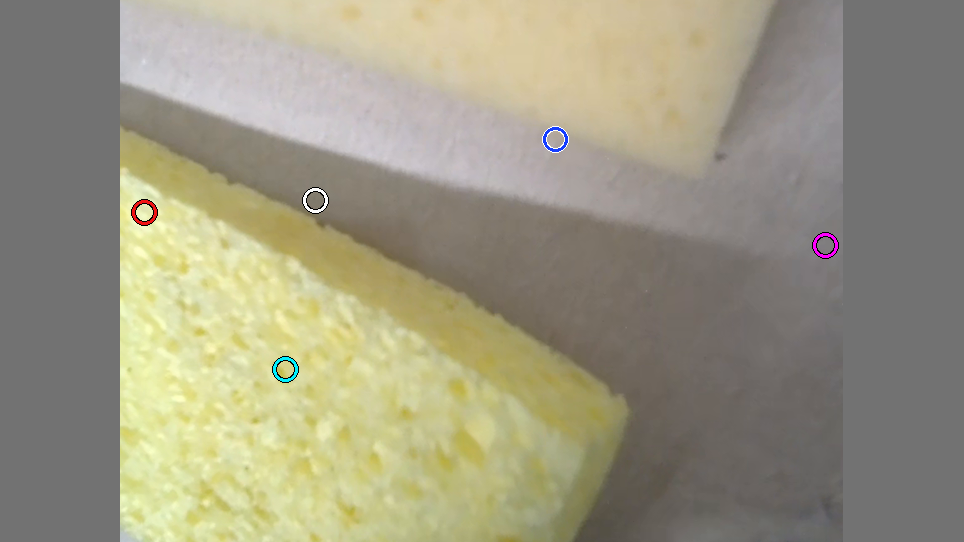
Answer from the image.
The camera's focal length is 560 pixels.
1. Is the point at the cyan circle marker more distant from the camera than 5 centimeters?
yep
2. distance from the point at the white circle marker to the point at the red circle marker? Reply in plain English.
I get 2.9 centimeters.
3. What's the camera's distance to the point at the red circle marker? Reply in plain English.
Looks like 9.3 centimeters.
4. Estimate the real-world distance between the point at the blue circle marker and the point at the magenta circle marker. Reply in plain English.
It comes to 4.3 centimeters.
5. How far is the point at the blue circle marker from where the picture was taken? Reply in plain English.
Roughly 9.2 centimeters from the viewpoint.
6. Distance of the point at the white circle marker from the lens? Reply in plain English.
Around 10.7 centimeters.
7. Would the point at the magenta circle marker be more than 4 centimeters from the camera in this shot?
yep
